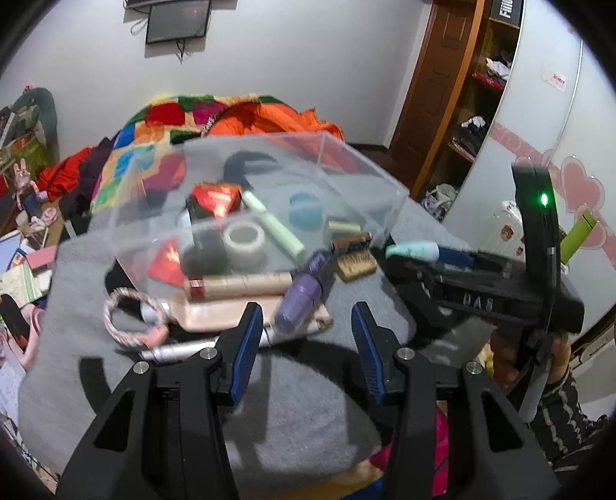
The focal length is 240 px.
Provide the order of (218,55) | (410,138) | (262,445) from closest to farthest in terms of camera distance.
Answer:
(262,445) → (218,55) → (410,138)

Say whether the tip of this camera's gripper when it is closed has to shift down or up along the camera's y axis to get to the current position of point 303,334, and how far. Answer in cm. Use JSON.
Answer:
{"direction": "down", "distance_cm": 2.8}

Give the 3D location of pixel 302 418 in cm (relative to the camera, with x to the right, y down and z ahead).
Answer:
(-0.4, 10.9, 12.2)

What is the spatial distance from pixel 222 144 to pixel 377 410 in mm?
301

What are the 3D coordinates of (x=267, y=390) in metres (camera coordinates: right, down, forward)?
(-0.027, 0.093, 0.134)

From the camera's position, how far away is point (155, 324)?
0.437 ft

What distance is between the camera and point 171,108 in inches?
24.92

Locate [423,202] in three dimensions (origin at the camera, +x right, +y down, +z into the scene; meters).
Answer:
(0.799, -0.322, 1.491)

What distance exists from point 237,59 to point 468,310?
182.1 cm

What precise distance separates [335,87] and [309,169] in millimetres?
1849

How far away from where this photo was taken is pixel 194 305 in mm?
159

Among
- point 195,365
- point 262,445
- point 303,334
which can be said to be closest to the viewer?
point 195,365

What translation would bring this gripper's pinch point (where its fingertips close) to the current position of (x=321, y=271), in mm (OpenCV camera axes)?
(10, -17, 51)

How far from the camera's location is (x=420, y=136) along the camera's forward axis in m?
1.885

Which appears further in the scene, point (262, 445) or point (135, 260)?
point (135, 260)

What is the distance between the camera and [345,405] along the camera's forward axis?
0.431 feet

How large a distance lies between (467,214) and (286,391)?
4.642 ft

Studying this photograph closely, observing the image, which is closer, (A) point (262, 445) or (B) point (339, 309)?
(A) point (262, 445)

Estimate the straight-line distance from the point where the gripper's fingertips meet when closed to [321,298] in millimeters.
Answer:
51

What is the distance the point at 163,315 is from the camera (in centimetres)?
14.0

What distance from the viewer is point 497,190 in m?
0.927

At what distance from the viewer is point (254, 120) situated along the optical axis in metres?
0.521

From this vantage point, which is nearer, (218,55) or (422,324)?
(422,324)

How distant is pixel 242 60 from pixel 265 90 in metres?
0.317

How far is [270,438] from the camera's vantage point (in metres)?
0.109

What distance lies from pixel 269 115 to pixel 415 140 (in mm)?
1978

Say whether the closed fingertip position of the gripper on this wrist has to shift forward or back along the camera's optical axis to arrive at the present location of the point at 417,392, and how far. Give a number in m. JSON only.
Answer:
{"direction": "back", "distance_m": 0.077}
